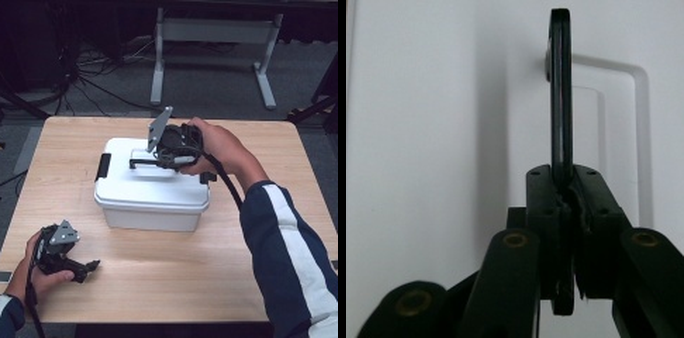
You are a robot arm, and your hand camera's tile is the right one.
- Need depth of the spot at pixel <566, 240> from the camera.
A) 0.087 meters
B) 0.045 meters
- A) 0.087 meters
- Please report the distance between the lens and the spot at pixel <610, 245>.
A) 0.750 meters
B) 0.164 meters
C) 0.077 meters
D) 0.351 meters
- C) 0.077 meters
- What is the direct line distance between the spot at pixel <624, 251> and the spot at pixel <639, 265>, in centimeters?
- 0.6 centimeters.
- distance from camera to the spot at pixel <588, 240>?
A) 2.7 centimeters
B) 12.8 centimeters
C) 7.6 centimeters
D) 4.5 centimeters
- C) 7.6 centimeters
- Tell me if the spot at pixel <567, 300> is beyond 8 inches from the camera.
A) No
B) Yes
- A) No
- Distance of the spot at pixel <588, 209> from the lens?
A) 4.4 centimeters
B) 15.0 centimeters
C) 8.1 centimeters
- C) 8.1 centimeters
